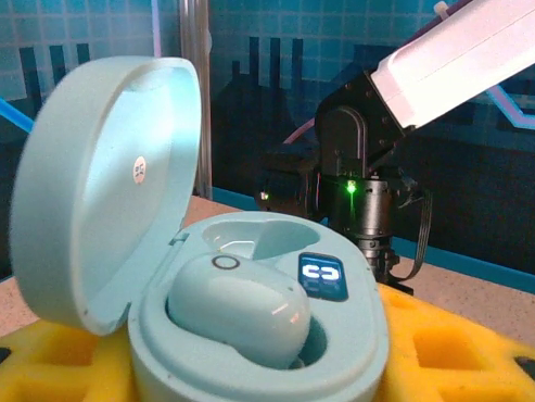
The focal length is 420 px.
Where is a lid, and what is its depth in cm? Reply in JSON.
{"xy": [103, 189], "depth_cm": 6.6}
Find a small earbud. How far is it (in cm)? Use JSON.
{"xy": [230, 300], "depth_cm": 5.5}
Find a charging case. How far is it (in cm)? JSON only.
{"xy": [100, 265], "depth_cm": 6.7}
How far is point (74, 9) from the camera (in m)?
0.60
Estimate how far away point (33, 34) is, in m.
0.56
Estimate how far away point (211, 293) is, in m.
0.06
